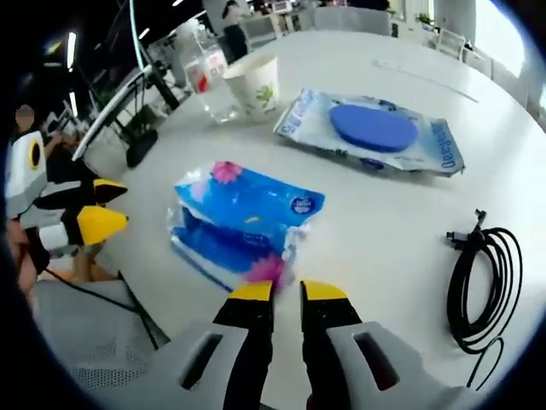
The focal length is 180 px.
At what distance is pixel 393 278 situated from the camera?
0.359 feet

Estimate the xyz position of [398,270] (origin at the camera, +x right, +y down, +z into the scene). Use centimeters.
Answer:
(9.1, 5.5, 11.1)

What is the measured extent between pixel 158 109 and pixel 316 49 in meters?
1.336

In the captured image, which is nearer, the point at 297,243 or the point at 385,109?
the point at 297,243

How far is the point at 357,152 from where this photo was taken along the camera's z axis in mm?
162

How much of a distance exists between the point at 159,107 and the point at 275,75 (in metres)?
1.491

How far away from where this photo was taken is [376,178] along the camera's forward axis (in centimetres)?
15.4

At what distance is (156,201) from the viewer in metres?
0.211

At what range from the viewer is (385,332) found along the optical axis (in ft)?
0.150

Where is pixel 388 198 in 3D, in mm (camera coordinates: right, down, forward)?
(95, -1, 142)

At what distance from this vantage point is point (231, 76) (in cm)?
19.2

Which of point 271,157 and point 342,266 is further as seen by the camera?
point 271,157

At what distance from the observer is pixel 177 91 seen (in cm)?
115.2

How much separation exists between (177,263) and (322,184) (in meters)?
0.167

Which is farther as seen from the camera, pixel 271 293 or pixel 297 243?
pixel 297 243

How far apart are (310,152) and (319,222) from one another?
8.0 centimetres

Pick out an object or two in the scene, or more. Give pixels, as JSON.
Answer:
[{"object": "coiled black cable", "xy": [485, 282]}]

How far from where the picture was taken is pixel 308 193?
0.156m
